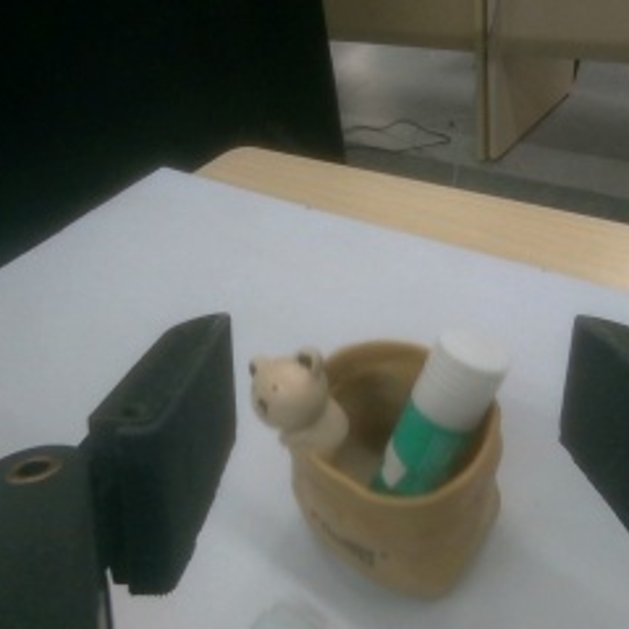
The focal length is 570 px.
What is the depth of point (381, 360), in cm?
23.2
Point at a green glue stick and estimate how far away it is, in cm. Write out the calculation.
Pixel: (465, 368)
Opposite edges: (409, 404), (470, 435)
Span in the image = sqrt((470 - 409)^2 + (435 - 404)^2) = 68 px
True span ≈ 2.3 cm
Depth = focal length * true span / span in the image = 570 * 2.3 / 68 = 19.3 cm
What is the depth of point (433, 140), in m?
1.99
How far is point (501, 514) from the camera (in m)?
0.25
